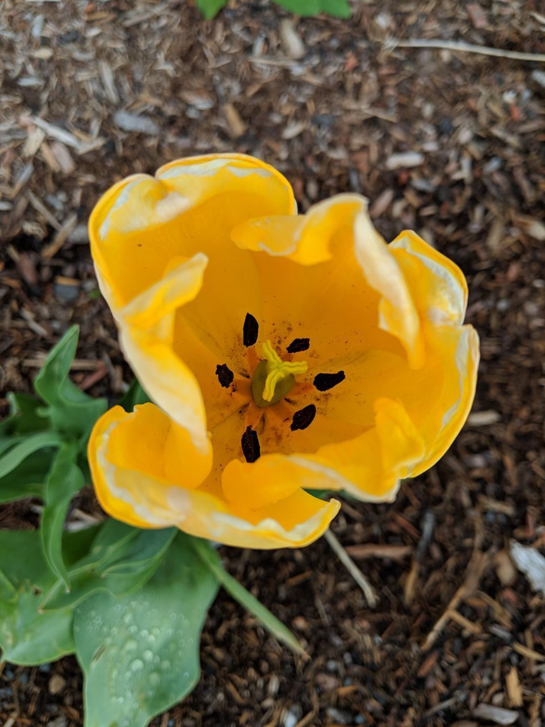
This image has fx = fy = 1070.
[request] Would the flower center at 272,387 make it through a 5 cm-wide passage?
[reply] yes
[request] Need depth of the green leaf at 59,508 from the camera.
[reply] The depth is 28.2 cm.
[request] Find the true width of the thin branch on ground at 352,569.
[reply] Looks like 0.4 cm.
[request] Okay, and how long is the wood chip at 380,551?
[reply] Around 2.5 cm long.
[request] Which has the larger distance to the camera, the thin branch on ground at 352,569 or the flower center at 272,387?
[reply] Probably the thin branch on ground.
